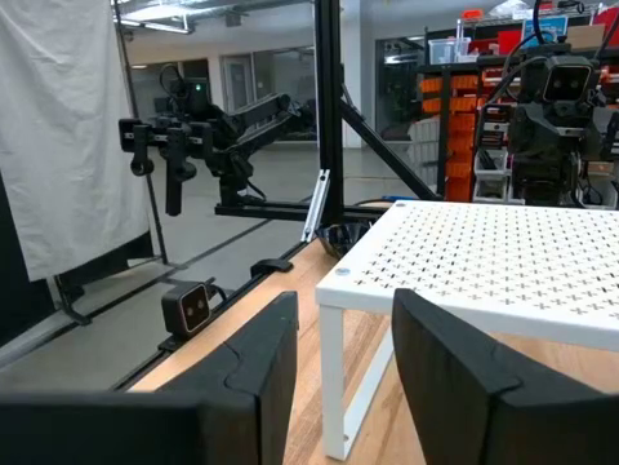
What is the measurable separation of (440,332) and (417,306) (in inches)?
0.59

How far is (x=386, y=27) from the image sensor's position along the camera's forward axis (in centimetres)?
420.2

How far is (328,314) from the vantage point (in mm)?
244

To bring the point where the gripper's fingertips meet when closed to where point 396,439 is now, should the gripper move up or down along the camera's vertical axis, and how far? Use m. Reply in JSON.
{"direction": "down", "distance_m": 0.133}

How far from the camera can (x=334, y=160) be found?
73.8 centimetres

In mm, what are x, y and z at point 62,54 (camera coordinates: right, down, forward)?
(-972, -698, 1612)

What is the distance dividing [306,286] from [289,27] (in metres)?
3.951

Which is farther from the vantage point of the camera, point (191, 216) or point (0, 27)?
point (191, 216)

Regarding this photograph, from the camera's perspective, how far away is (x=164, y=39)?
4120 mm

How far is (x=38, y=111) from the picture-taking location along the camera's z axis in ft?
5.062

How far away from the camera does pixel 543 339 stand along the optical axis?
0.659 ft

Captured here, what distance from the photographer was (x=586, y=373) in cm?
37.0

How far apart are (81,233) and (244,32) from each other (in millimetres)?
2984

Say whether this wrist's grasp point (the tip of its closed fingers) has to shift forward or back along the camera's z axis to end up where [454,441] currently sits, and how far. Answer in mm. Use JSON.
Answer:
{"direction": "back", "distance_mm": 37}

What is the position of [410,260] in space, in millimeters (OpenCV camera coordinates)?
(65, 18, 273)

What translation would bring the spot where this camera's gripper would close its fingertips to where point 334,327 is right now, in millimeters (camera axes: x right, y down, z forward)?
(7, 36, 136)

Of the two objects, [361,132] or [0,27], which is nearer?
[361,132]

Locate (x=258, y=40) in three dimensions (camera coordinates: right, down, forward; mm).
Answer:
(-493, -1845, 4016)

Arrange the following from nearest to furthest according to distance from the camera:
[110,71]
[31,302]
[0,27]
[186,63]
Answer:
[0,27] < [31,302] < [110,71] < [186,63]

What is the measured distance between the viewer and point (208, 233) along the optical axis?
2910mm

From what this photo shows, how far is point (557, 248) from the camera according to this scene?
286 mm

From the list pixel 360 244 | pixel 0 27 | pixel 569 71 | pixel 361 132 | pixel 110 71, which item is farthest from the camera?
pixel 110 71

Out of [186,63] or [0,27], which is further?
[186,63]

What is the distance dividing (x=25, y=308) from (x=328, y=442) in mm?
1695

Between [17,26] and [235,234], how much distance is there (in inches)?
67.03

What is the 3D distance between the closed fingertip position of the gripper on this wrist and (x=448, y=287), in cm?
14.3

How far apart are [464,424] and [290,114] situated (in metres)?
0.867
